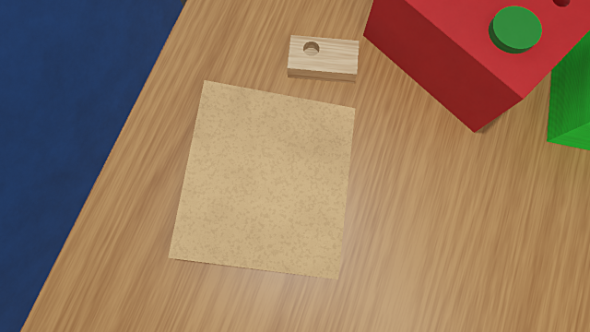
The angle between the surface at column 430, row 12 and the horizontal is 0°.
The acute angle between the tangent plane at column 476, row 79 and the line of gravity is 0°.
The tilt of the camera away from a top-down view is 13°.
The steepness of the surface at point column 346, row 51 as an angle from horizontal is 0°.
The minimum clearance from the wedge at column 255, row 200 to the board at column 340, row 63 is 0.023 m.
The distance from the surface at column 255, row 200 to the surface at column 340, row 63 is 0.145 m.
